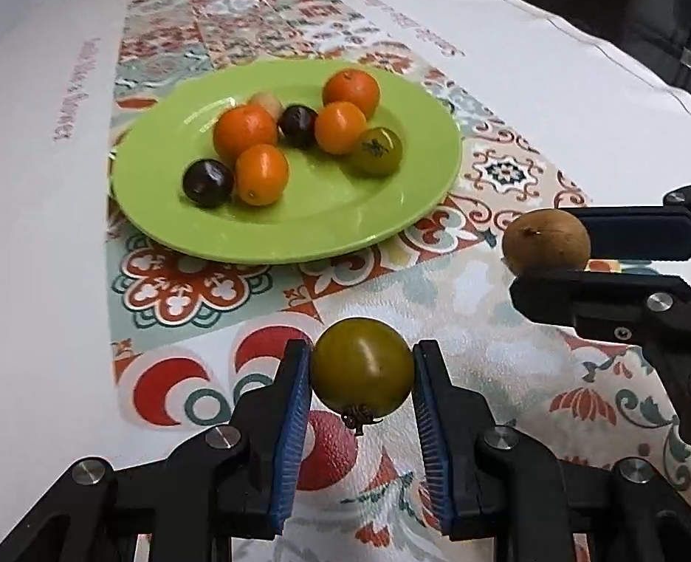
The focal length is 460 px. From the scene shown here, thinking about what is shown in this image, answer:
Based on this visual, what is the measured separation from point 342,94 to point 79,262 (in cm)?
19.8

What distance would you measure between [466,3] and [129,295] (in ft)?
1.93

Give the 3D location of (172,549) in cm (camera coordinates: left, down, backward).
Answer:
(2.6, 4.1, -5.6)

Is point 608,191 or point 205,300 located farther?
point 608,191

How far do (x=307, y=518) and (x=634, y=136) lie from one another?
379 millimetres

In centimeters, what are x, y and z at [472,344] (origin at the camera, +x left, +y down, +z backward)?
(-5.7, 2.9, -19.9)

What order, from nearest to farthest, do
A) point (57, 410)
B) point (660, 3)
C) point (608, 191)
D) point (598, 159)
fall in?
point (57, 410)
point (608, 191)
point (598, 159)
point (660, 3)

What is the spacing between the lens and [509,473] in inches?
2.83

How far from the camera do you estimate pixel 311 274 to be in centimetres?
22.5

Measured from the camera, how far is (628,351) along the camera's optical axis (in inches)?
7.57

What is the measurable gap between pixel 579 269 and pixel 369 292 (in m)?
0.11

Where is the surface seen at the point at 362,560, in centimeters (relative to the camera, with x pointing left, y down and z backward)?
(-0.5, 10.1, -14.1)

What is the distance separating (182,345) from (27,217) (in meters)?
0.17

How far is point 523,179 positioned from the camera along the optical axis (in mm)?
275

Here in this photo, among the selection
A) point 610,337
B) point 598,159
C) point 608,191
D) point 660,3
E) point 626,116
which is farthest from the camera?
point 660,3

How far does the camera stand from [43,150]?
30.5 cm

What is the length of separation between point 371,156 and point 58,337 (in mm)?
198

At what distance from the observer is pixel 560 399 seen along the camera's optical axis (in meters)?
0.18

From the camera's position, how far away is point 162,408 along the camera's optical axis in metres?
0.18

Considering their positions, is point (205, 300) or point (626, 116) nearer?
point (205, 300)

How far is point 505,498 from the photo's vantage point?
0.228 feet

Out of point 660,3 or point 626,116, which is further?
point 660,3

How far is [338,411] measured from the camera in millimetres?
117
